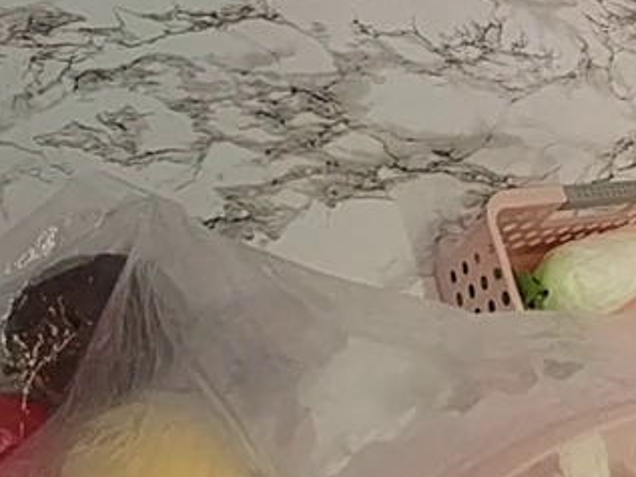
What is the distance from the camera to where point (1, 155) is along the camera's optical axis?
0.368 m

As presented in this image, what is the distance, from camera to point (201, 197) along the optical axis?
1.315ft

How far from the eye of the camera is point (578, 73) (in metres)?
0.574

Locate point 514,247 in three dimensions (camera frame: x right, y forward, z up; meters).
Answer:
(0.131, 0.440, -0.006)

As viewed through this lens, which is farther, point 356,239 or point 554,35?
point 554,35

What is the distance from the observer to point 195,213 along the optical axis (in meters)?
0.396

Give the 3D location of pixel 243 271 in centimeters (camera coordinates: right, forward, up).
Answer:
(-4.2, 38.1, -1.9)

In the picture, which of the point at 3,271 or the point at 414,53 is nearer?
the point at 3,271

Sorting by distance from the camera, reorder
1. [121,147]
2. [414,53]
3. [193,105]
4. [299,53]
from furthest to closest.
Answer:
[414,53]
[299,53]
[193,105]
[121,147]

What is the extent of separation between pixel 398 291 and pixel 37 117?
0.810 feet

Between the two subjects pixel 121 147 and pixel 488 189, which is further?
pixel 488 189

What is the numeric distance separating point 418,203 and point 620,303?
0.157 m

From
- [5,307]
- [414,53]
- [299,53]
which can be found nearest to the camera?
[5,307]

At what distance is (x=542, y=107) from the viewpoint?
53.6cm

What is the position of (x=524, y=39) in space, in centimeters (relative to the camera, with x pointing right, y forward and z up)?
(18.4, 56.6, 17.6)

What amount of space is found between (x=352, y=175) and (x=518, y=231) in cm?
11.4

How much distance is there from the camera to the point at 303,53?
1.549ft

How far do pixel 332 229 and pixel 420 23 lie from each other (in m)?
0.211

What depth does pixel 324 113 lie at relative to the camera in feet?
1.497

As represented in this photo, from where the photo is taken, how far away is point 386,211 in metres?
0.442

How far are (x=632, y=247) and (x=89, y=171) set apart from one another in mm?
358

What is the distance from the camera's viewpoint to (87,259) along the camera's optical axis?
1.149 ft

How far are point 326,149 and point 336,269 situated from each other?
8.5 cm
